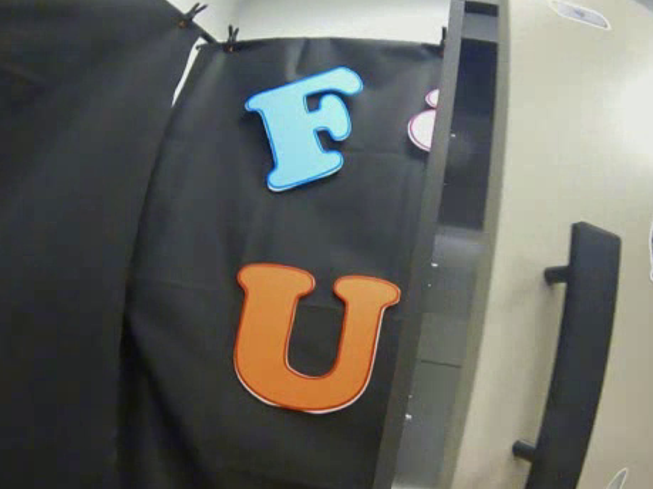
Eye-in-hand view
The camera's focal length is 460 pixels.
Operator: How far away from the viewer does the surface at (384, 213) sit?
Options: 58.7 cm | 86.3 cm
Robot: 86.3 cm
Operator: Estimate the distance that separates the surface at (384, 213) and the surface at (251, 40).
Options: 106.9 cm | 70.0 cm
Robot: 70.0 cm
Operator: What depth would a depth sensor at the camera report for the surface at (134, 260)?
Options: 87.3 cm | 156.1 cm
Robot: 87.3 cm
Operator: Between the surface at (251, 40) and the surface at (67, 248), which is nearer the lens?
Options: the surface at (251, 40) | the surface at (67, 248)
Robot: the surface at (67, 248)
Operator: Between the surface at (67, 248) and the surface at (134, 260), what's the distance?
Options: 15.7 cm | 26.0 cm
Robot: 15.7 cm
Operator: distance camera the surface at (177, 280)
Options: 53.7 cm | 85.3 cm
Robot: 85.3 cm
